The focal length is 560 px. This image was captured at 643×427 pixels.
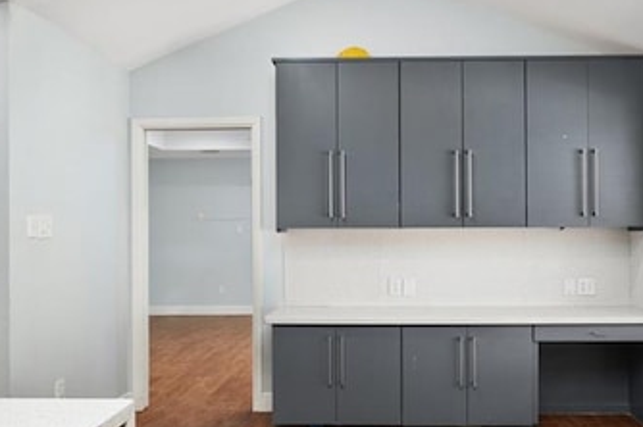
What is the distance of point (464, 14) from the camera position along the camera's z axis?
3.98m

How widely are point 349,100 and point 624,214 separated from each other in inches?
76.5

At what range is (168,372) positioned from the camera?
5.27 m

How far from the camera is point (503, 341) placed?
11.1ft

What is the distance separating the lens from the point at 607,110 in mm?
3540

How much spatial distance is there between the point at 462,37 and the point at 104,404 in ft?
11.5

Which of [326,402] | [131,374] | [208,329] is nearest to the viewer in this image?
[326,402]

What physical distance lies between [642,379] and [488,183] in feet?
5.48

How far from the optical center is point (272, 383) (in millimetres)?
3789

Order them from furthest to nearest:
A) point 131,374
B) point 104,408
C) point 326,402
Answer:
point 131,374 > point 326,402 > point 104,408

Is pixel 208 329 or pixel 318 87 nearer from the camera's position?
pixel 318 87

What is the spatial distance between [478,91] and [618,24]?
3.03 feet

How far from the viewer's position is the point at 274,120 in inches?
162

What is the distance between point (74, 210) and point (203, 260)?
5.29 metres

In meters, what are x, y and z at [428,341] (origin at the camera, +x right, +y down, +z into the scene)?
(0.68, 0.80, 3.44)

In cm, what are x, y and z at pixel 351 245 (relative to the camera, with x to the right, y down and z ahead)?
(23, 23, 405)

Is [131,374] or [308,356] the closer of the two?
[308,356]

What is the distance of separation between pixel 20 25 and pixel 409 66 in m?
2.20

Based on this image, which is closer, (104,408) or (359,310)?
(104,408)

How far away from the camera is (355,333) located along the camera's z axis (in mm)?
3504

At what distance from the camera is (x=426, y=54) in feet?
13.1

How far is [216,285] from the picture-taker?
8721 millimetres

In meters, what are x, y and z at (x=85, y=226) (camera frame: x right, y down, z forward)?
(-1.45, 0.08, 3.67)
